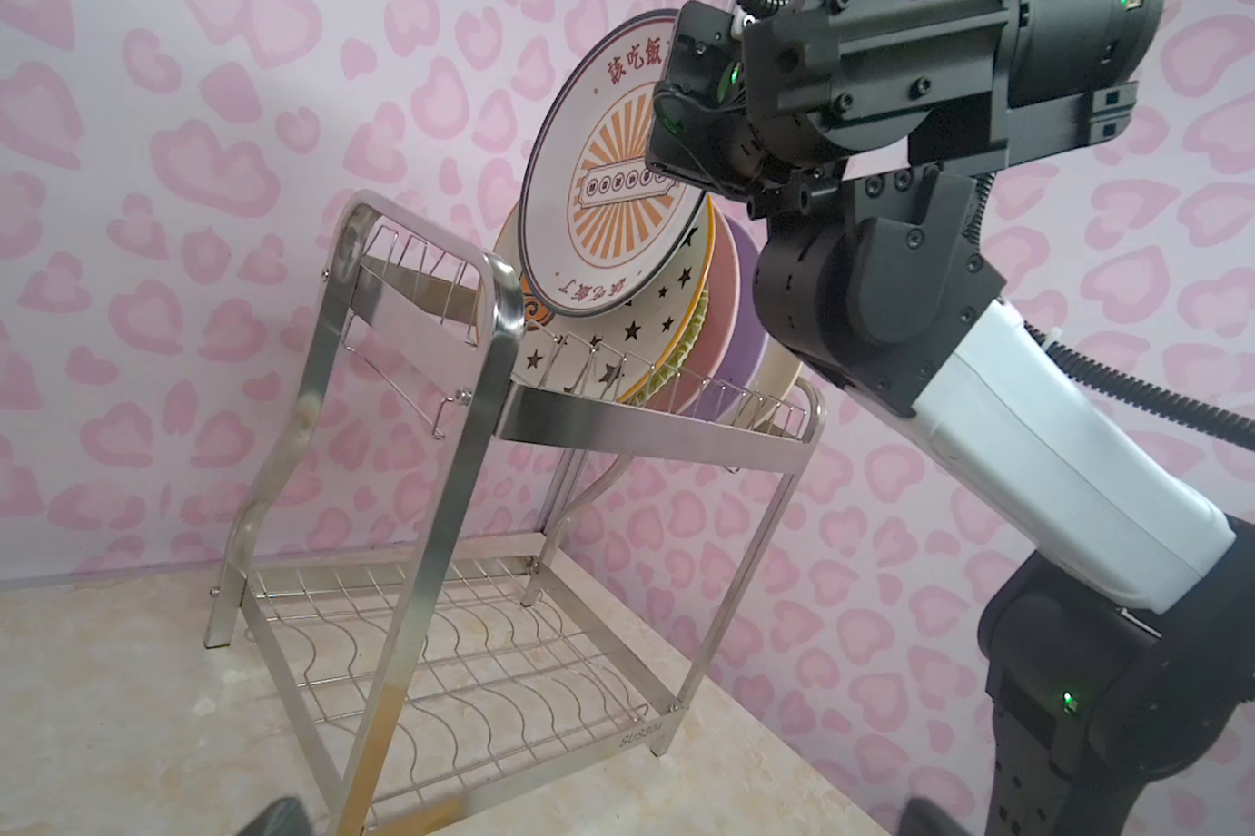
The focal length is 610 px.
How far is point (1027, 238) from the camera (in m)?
0.703
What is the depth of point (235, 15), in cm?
50.1
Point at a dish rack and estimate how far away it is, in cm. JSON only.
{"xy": [459, 683], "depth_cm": 64.6}
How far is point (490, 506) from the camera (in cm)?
99.3
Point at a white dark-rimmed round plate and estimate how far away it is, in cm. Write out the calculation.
Location: (604, 219)
Edge pixels: (585, 57), (623, 301)
Size in the image = sqrt((623 - 585)^2 + (301 - 57)^2) = 247 px
Physical size: about 18.9 cm
Depth = focal length * physical size / size in the image = 610 * 18.9 / 247 = 46.7 cm
